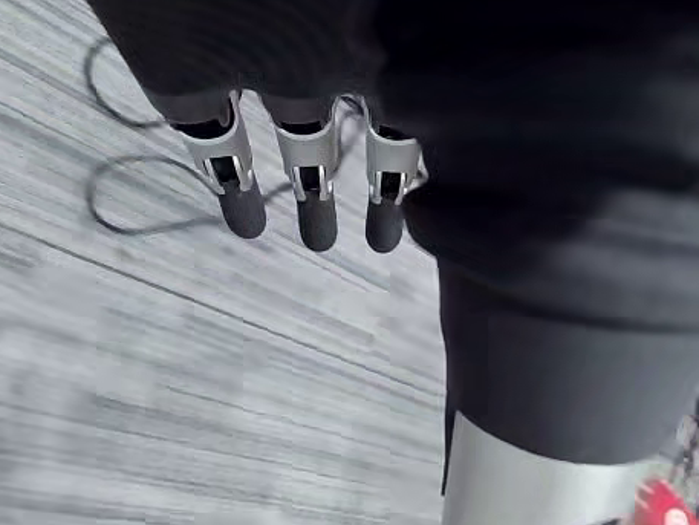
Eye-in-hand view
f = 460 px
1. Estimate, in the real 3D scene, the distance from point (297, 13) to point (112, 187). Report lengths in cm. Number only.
58
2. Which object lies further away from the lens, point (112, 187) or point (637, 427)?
point (112, 187)
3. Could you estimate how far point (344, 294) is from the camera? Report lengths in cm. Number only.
71
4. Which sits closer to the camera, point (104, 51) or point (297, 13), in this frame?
point (297, 13)
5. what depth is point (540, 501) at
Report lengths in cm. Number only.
7
